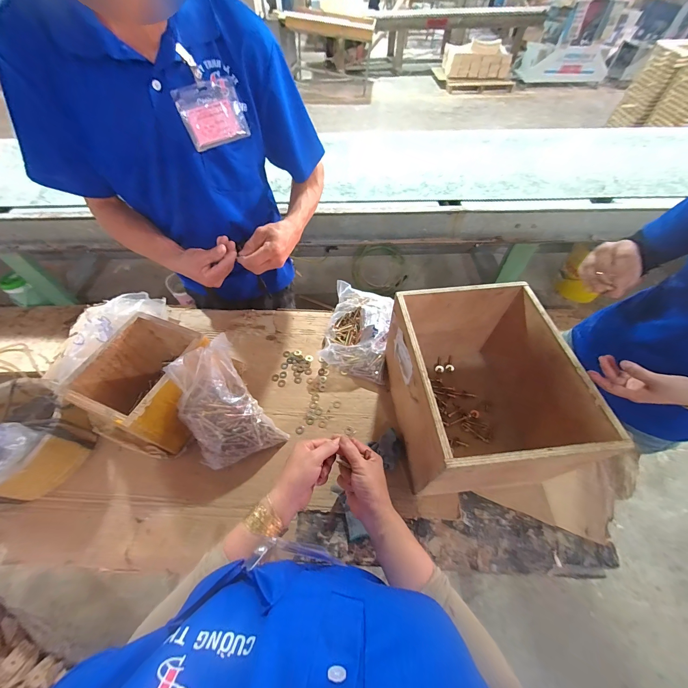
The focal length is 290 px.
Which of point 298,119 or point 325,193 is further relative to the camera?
point 325,193

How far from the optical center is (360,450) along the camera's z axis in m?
0.46

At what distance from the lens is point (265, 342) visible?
2.681 feet

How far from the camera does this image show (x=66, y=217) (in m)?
1.57

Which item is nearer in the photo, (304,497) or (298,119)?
(304,497)

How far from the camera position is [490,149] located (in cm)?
201.5

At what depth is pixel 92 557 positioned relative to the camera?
548 millimetres

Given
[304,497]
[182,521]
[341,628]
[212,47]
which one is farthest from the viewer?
[182,521]

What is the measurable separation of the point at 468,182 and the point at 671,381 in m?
1.46

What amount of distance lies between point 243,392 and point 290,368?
16.7cm

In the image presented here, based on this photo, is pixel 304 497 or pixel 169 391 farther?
pixel 169 391

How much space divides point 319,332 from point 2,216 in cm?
204.3

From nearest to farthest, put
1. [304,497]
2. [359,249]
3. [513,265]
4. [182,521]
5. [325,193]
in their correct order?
[304,497], [182,521], [325,193], [513,265], [359,249]

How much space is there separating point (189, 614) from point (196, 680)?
4.9 centimetres

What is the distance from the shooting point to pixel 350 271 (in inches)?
84.32

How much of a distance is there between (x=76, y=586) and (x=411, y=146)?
10.079 feet

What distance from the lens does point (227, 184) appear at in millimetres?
610

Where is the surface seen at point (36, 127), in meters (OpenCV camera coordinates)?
(-0.568, -0.399, 0.541)

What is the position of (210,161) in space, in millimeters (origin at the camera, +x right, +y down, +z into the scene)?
(-256, -350, 563)

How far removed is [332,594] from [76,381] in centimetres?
59.2

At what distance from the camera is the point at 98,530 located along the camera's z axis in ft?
1.88

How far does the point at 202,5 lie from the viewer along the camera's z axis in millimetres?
453

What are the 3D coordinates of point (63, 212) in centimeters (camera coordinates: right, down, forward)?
(-148.7, -69.9, 155.3)
